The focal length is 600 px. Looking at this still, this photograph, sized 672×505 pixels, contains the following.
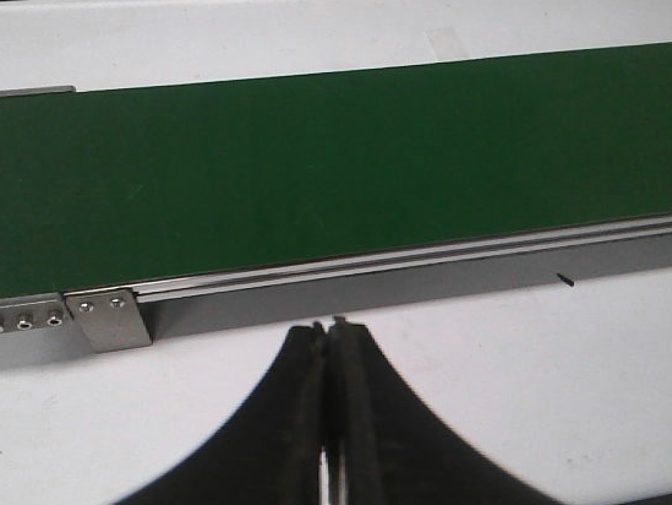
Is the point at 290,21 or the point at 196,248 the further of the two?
the point at 290,21

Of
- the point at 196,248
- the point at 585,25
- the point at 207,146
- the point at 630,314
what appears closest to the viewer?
the point at 196,248

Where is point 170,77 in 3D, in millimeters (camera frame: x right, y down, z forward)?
(-138, -146, 496)

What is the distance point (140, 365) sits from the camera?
0.366 meters

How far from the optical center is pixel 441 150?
38.3cm

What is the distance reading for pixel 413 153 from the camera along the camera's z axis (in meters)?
0.380

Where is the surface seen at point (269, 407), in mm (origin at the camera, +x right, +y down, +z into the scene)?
(-9, 22, 87)

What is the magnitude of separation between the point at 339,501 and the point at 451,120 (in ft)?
1.120

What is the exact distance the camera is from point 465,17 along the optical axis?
0.566 meters

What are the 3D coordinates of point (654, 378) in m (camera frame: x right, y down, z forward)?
(0.199, 0.078, 0.385)

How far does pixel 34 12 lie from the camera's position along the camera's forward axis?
52.6cm

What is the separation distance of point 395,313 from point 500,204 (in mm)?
97

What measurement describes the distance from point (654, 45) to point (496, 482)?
0.475 meters

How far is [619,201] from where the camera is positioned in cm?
36.9

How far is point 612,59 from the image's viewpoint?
0.440 meters

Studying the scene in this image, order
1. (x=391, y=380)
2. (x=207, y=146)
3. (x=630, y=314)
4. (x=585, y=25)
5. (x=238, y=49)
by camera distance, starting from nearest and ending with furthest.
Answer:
(x=391, y=380), (x=207, y=146), (x=630, y=314), (x=238, y=49), (x=585, y=25)

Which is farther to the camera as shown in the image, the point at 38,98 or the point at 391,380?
the point at 38,98

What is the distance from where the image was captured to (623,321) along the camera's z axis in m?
0.405

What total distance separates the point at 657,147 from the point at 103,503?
1.297 feet

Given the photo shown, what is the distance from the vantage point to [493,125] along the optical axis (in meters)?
0.398

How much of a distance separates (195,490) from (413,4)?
57.9 cm

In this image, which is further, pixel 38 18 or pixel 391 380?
pixel 38 18

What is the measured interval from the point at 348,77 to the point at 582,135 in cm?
16.1
